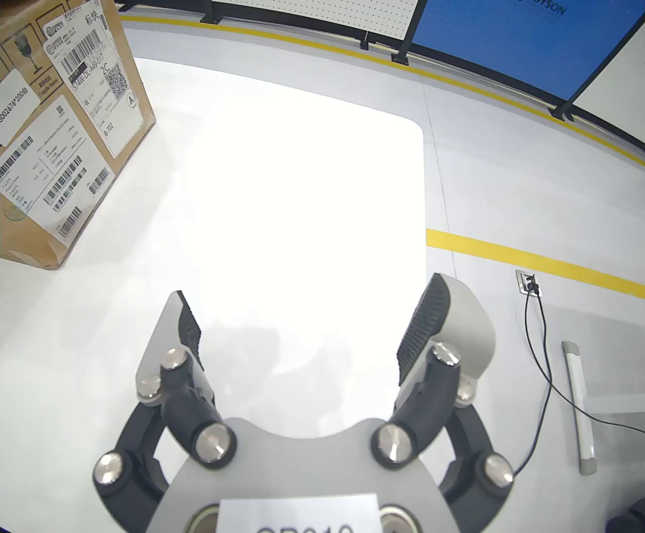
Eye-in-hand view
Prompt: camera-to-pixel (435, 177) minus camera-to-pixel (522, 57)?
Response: I'd say -33 centimeters.

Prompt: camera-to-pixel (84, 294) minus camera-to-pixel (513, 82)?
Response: I'd say -153 centimeters.

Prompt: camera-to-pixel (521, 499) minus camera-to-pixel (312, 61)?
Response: I'd say -93 centimeters.

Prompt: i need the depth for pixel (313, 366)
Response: The camera is 23 centimeters from pixel (313, 366).

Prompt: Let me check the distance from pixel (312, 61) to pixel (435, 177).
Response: 121 centimeters or so.

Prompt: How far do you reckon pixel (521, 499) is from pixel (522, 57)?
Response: Roughly 265 centimeters in a straight line.

